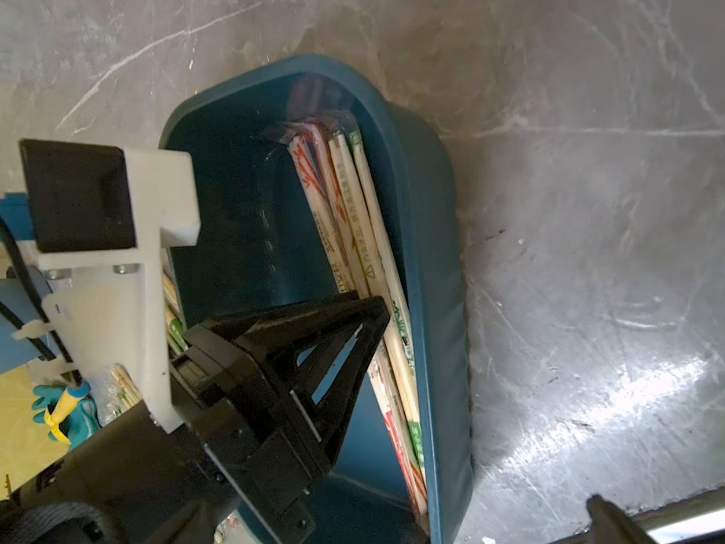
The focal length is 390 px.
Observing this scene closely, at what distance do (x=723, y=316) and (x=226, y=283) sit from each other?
0.240 metres

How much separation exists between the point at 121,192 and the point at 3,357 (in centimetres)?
58.4

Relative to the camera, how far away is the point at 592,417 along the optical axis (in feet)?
0.562

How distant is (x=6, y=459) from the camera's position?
2.192 feet

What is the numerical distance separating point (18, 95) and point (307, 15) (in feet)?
1.390

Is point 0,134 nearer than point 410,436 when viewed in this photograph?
No

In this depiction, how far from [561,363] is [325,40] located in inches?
7.73

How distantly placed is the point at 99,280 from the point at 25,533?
0.240 feet

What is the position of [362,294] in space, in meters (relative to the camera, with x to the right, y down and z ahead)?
(0.001, 0.012, 0.210)

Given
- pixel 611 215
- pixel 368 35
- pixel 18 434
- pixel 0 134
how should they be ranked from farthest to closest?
pixel 18 434, pixel 0 134, pixel 368 35, pixel 611 215

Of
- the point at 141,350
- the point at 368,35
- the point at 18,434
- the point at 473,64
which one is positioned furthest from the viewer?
the point at 18,434

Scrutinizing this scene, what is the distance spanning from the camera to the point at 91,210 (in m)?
0.120

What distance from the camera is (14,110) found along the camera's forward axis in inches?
18.96

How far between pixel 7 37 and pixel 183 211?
0.491 meters

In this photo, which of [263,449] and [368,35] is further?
[368,35]

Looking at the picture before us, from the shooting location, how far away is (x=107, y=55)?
345 millimetres

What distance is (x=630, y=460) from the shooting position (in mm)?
165

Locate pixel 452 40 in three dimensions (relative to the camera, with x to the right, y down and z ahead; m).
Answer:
(0.041, -0.096, 0.179)

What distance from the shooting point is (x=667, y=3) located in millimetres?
134

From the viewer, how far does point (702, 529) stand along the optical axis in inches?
5.91

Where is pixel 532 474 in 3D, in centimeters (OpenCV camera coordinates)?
(9.0, 10.0, 19.4)

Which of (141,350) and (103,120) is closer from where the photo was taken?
(141,350)

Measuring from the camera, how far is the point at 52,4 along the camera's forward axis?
38.0 centimetres
